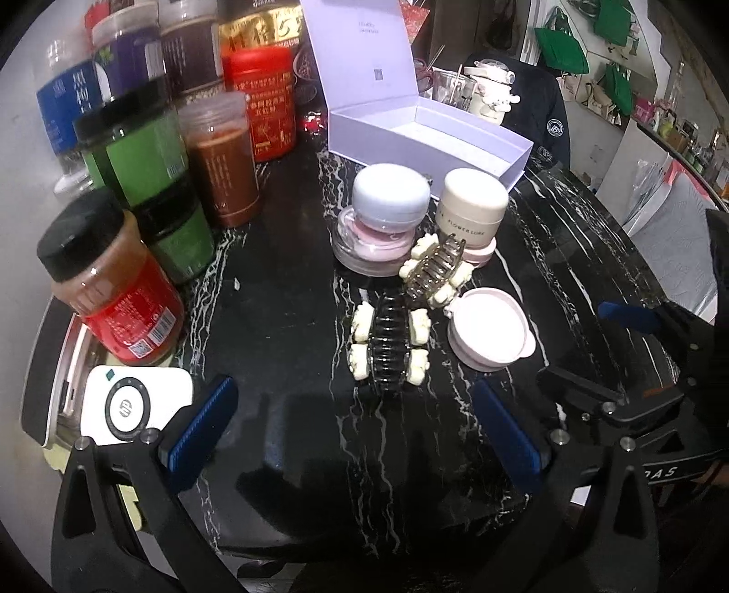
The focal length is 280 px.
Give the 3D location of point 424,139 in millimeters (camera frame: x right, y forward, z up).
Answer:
(112, 394, 245)

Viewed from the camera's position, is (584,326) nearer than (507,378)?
No

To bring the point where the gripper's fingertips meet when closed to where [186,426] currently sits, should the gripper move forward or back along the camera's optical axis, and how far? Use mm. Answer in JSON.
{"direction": "back", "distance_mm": 62}

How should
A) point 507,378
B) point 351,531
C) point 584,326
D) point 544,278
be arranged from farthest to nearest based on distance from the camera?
point 544,278, point 584,326, point 507,378, point 351,531

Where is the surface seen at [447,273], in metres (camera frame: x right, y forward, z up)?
(0.059, 0.173, 0.012)

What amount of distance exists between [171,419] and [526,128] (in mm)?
875

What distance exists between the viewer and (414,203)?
157mm

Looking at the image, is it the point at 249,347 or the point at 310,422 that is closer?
the point at 310,422

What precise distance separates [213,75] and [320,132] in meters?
0.231

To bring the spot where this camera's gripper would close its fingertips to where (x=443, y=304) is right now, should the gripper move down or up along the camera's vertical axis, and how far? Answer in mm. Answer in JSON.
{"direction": "up", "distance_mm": 27}

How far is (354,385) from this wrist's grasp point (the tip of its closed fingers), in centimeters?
4.0

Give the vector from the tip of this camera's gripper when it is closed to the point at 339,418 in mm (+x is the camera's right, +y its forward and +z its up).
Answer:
(-9, 20, -38)

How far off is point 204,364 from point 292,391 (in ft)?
0.211

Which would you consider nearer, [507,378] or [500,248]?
[507,378]

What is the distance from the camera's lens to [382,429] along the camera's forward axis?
0.148 meters

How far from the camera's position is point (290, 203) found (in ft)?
0.887

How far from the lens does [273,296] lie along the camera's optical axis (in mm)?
201

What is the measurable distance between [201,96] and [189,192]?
4.74 inches

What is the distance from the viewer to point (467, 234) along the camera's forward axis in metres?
0.196

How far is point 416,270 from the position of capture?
179 millimetres

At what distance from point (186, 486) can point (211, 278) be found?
0.179 meters

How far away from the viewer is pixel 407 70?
1.186ft

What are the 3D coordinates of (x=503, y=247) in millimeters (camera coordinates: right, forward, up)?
(147, 248, 44)

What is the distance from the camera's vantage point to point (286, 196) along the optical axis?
0.913 ft

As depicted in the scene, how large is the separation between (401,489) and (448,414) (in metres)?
0.054

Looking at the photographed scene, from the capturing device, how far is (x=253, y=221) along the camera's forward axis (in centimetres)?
25.2

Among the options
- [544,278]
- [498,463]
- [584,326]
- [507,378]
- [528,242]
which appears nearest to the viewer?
[498,463]
